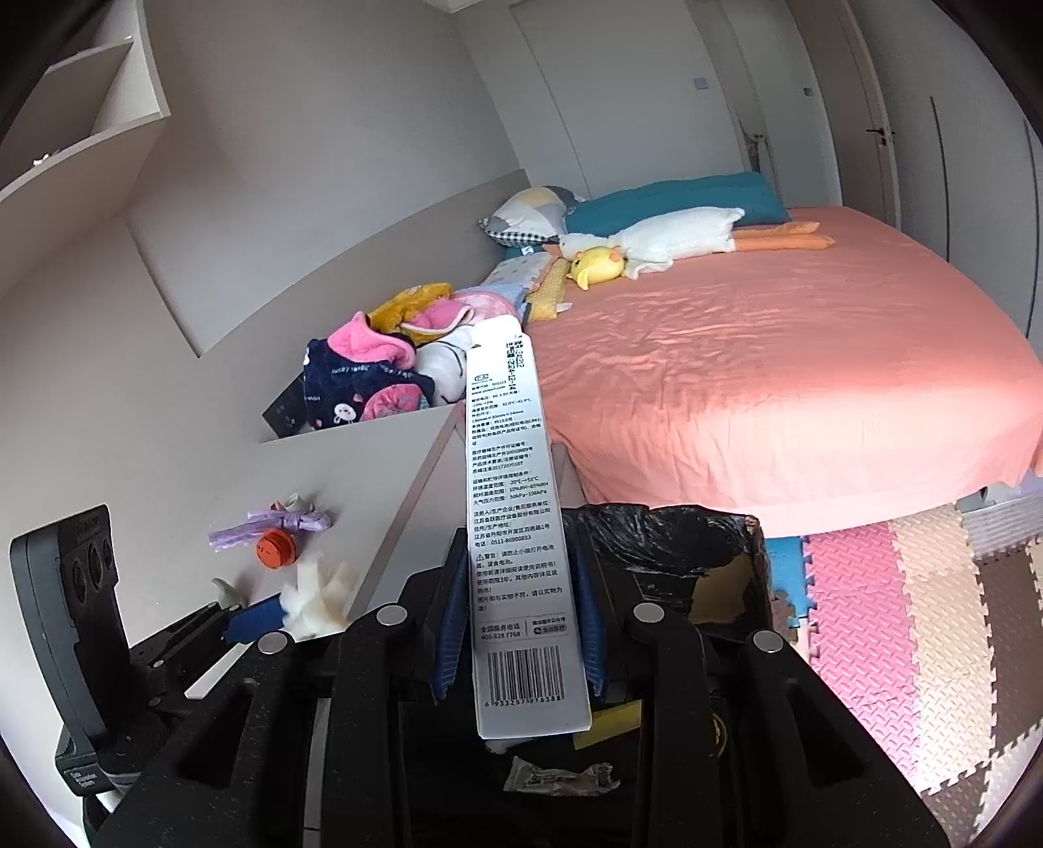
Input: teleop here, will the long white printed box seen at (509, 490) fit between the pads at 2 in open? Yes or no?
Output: Yes.
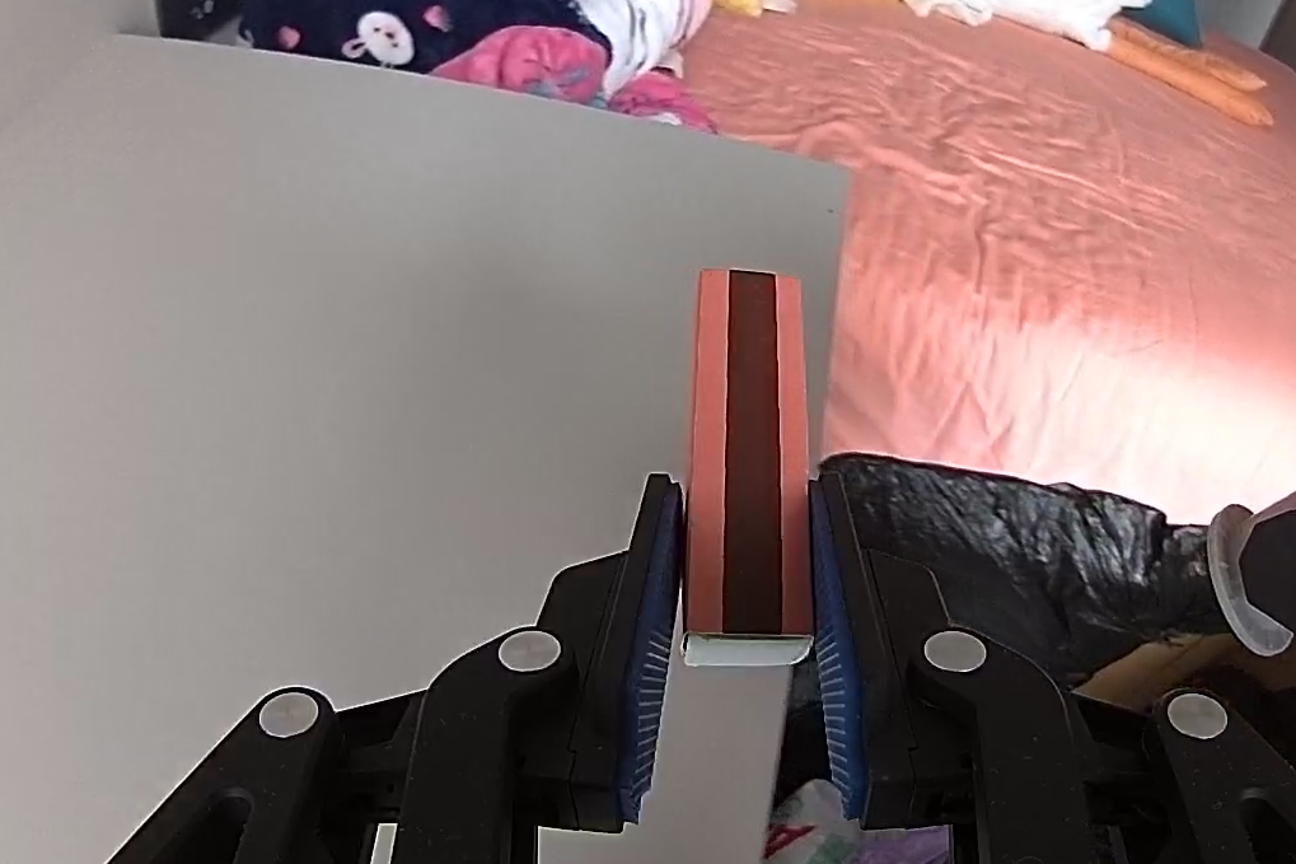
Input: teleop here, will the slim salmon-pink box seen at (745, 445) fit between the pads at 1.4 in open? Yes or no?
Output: Yes.
